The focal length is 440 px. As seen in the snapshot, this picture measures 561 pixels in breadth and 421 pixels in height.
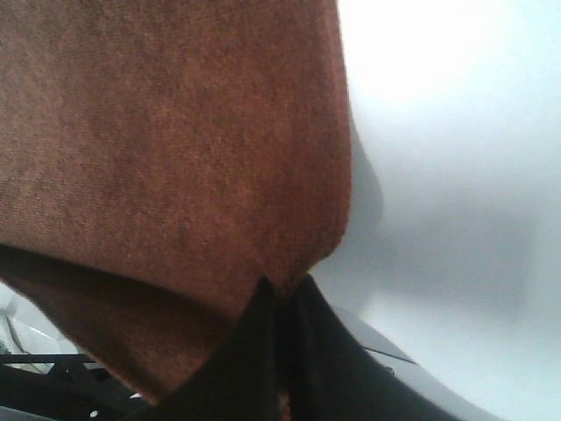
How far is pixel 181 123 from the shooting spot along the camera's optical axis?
148mm

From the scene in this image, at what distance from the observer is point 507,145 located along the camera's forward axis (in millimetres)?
102

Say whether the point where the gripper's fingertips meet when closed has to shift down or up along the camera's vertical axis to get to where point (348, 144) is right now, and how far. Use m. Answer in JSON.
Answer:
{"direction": "up", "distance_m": 0.045}

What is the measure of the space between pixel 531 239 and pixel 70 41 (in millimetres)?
160

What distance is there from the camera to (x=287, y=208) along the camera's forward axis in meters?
0.139

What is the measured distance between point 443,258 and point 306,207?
4.2cm

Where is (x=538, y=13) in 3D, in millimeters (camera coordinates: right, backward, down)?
(52, -90, -37)

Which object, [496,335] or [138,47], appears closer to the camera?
[496,335]

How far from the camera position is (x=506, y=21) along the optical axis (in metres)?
0.093

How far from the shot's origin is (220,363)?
7.7 centimetres

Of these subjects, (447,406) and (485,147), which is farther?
(447,406)

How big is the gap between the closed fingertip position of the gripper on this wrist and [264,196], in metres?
0.038

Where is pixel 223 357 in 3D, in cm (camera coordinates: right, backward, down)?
(-1.0, -7.9, 2.9)

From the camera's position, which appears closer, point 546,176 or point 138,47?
point 546,176

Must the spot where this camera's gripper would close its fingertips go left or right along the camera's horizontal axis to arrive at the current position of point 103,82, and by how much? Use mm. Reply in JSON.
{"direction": "left", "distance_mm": 64}

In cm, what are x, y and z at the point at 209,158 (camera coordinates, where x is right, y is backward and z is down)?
(-2.4, -14.8, -1.3)

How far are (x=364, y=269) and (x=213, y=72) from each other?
76 mm

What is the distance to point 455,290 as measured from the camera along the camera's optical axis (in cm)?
12.2

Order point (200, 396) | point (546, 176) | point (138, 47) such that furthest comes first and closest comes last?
point (138, 47) > point (546, 176) > point (200, 396)

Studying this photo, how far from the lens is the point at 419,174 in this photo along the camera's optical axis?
0.376 ft

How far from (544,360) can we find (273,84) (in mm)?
105

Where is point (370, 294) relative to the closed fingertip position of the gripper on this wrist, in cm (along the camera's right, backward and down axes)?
(2.8, -1.6, -0.1)

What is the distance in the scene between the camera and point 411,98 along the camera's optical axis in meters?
0.108

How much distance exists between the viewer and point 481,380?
0.422 feet

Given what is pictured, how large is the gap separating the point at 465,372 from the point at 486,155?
0.219 ft

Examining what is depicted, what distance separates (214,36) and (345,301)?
0.302 ft

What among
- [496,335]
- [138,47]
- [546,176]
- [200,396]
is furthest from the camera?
[138,47]
